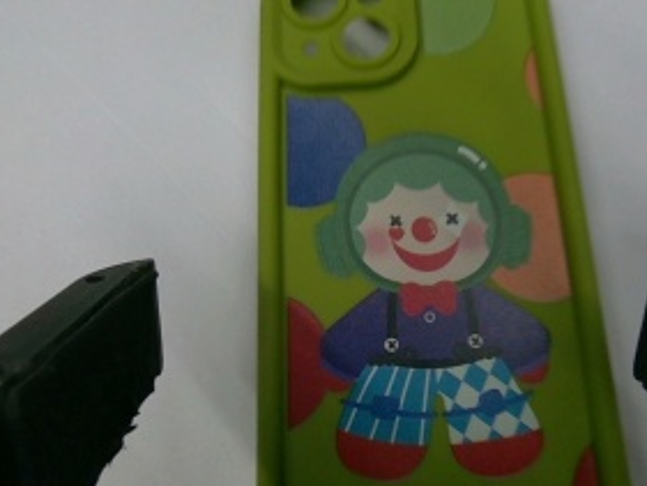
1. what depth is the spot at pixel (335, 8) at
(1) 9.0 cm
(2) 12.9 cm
2
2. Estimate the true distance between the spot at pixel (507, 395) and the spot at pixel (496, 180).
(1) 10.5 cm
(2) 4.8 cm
2
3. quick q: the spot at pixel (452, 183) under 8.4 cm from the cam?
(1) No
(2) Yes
1
